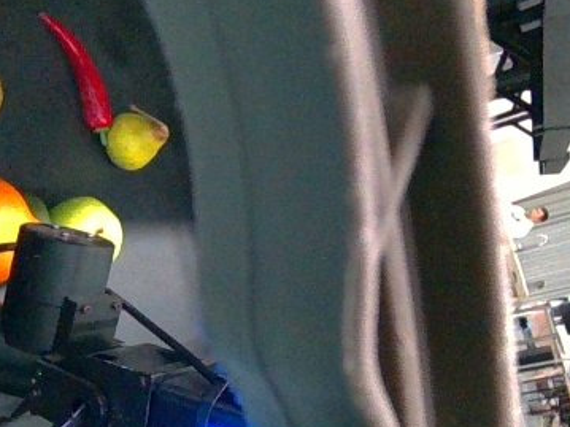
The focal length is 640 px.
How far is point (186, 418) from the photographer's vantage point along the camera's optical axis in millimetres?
327

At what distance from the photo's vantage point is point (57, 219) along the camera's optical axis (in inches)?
23.67

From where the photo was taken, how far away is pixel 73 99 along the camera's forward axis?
746 millimetres

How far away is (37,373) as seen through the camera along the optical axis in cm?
37.0

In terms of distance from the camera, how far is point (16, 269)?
1.220 ft

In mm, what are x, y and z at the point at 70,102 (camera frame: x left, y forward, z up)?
(249, 738, 128)

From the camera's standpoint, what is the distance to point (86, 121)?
0.750m

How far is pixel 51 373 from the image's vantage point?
0.364 m

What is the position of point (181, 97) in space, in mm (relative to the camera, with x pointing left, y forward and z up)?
(11, 69, 13)

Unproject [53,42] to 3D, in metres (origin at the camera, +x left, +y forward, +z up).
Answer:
(0.268, 0.738, 0.198)

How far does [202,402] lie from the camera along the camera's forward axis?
319 mm

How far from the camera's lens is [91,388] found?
351 millimetres
